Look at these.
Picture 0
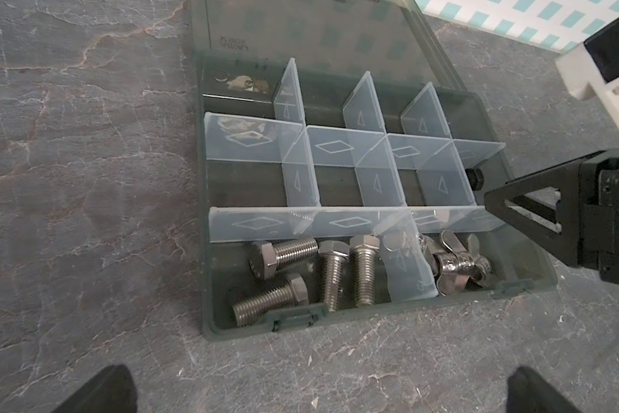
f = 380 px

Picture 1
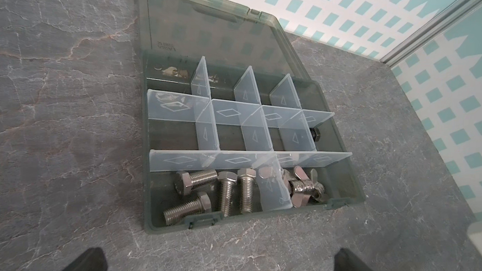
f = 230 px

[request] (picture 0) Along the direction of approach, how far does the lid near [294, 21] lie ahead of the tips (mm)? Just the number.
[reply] 389
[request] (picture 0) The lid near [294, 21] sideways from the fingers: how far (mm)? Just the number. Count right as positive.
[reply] -17
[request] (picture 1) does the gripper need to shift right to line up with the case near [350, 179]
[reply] yes
